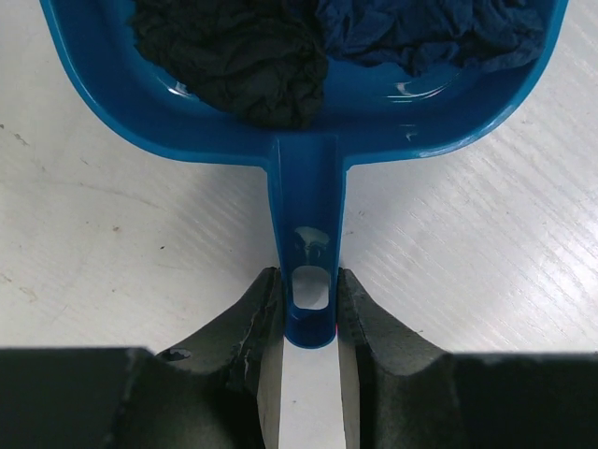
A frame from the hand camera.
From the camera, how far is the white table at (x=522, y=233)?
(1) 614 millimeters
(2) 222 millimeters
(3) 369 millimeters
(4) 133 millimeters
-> (4)
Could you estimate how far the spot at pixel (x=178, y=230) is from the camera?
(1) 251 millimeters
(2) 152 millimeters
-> (2)
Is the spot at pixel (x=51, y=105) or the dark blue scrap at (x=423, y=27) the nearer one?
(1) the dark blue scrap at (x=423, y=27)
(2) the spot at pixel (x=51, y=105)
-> (1)
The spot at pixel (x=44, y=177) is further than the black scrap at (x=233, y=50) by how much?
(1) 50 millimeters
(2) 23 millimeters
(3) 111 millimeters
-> (1)
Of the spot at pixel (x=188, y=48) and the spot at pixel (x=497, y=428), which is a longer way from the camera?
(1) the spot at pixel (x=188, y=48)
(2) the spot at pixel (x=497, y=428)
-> (1)
